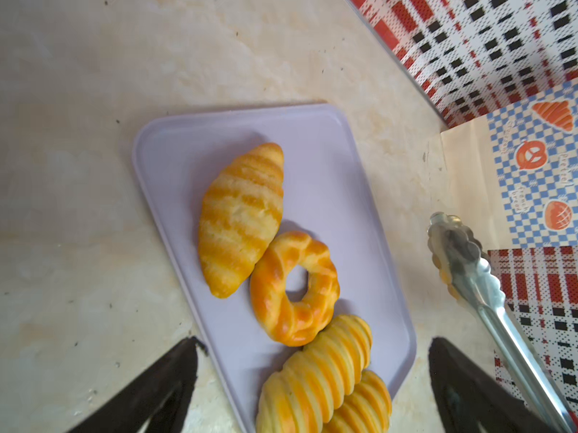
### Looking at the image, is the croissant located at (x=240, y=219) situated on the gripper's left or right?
left

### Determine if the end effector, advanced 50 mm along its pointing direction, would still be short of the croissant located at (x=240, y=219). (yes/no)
yes

